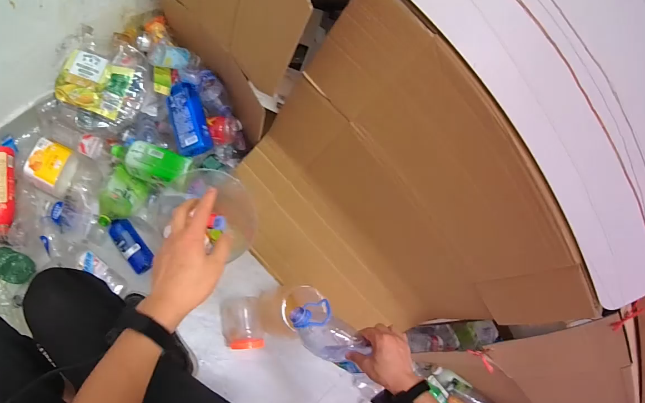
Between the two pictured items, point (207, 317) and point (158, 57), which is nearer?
point (158, 57)

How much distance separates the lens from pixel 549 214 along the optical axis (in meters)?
0.440

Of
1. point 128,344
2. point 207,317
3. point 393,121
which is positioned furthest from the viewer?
point 207,317

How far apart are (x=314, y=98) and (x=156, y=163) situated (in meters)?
0.390

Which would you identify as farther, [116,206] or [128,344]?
[116,206]

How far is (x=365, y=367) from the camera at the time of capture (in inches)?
19.97

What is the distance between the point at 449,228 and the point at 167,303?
504 millimetres

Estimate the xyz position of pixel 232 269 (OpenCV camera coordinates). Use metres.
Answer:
(-0.243, 0.189, 0.902)

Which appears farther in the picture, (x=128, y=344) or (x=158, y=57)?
(x=158, y=57)

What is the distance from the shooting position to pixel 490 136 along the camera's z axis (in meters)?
0.455

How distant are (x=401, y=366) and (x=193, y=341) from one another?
1.809ft

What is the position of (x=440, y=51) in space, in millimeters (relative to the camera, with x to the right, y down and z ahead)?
(171, -208, 427)

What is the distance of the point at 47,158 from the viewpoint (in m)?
0.629

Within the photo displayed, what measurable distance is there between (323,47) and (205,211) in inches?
13.87

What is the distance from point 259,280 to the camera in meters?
0.914

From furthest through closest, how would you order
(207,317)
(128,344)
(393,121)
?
(207,317), (393,121), (128,344)

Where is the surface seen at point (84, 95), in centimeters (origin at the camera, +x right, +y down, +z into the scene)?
(-55.6, -24.9, 63.1)

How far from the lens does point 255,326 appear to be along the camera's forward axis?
0.842 metres

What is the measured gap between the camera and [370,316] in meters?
0.988

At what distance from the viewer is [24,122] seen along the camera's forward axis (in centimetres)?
65.5

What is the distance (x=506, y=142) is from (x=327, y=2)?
46.6cm

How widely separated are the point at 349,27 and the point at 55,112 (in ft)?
2.511

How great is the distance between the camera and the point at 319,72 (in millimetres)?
592
